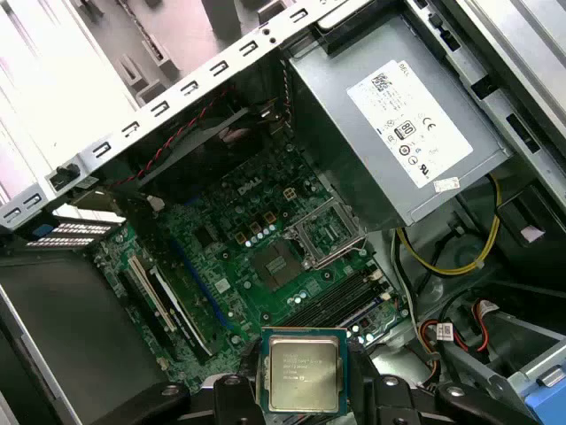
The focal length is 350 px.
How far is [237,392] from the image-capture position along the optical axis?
101 mm

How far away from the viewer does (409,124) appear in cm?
22.1

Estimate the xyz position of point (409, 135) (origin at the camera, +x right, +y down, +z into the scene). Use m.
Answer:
(0.080, -0.048, 0.221)

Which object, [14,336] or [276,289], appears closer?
[14,336]

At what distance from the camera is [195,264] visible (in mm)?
363

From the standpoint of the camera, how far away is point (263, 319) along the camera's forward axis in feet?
1.164

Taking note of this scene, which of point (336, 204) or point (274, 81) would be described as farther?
point (336, 204)

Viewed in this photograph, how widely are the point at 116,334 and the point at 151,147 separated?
0.189 m

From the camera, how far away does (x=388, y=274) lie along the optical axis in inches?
13.98

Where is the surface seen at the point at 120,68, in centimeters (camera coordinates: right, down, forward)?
(-18.4, -16.2, 39.4)

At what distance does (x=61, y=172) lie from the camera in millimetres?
220

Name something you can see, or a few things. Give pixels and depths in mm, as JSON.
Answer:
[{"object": "motherboard", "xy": [221, 258], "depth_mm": 363}, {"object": "cpu", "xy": [303, 367], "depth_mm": 147}]

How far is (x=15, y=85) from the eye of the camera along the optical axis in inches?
16.00

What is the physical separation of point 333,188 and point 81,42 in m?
0.339

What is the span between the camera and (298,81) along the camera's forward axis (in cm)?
23.7

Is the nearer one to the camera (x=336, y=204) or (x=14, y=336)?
(x=14, y=336)

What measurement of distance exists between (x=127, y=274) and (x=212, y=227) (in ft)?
0.328

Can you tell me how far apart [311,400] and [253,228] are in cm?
23.1
